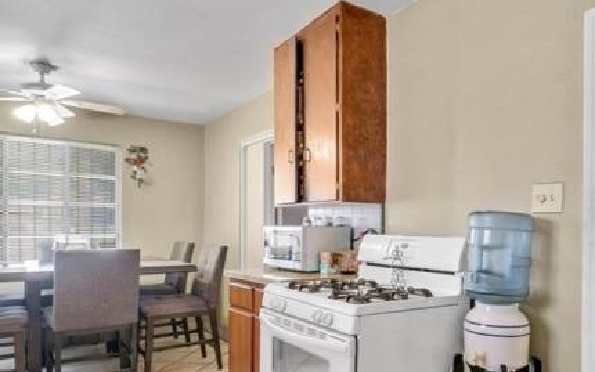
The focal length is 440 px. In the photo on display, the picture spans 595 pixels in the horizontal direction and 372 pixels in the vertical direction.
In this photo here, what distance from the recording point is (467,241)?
71.8 inches

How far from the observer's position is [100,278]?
3.14 meters

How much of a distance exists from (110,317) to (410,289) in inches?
85.8

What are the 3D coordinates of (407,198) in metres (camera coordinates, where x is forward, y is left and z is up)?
(2.46, -0.64, -0.07)

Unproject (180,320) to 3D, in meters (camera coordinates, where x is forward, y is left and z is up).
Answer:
(4.32, 1.06, -1.29)

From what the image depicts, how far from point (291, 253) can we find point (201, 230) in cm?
307

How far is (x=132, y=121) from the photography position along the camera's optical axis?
18.0 feet

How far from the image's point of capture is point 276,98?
3215 millimetres

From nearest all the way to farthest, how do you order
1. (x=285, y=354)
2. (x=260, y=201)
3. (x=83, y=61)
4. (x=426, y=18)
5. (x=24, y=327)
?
(x=285, y=354)
(x=426, y=18)
(x=24, y=327)
(x=83, y=61)
(x=260, y=201)

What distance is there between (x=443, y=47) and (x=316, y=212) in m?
1.49

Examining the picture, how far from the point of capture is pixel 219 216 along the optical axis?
210 inches

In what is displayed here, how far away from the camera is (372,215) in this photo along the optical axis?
271 cm

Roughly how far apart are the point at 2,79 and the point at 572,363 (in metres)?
4.81

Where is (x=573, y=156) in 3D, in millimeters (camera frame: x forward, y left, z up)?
(1550, -1079, 119)

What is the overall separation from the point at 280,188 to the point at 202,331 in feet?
5.27

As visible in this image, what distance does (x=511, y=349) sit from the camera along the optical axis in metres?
1.48

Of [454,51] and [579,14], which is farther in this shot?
[454,51]

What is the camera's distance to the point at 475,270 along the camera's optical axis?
1.74 m

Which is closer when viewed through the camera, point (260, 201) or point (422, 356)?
point (422, 356)

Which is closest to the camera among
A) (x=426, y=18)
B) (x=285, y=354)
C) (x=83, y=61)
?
(x=285, y=354)

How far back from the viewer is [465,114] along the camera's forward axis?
208 centimetres

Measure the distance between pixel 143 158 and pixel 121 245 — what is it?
3.31 feet

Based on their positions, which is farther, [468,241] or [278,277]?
[278,277]
